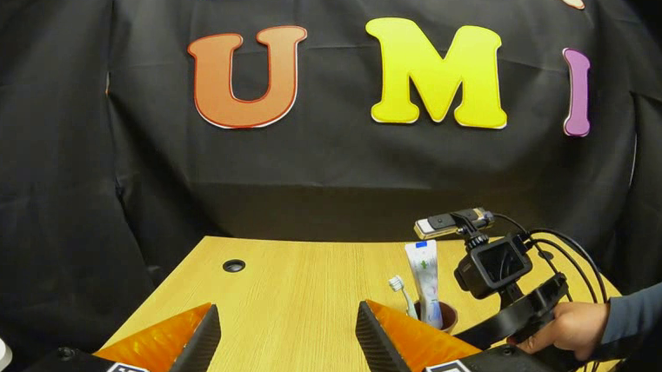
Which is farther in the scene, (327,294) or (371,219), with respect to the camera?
(371,219)

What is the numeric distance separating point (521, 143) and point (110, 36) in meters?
1.145

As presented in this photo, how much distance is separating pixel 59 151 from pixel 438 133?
89.5 cm

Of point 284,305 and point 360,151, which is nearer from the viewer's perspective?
point 284,305

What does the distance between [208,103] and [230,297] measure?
497 millimetres

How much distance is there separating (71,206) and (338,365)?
0.684m

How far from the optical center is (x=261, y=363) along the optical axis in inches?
12.51

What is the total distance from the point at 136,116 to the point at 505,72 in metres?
0.951

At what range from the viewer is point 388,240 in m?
0.742

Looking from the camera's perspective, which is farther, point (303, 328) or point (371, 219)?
point (371, 219)

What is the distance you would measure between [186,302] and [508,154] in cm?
84.2

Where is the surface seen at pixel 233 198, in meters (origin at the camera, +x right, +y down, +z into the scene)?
(-0.246, 0.036, 0.674)

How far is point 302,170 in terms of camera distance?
65.2 centimetres

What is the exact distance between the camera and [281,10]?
1.789 ft

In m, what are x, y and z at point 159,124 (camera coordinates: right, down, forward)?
(-0.417, -0.179, 0.579)

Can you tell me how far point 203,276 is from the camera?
1.715 ft

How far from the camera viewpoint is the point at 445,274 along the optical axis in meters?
0.591

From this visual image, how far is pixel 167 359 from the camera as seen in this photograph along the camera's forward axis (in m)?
0.075

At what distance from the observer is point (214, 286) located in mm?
495

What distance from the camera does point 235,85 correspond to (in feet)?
1.922

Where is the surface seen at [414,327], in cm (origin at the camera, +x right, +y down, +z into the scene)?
(4.2, 7.5, 11.3)
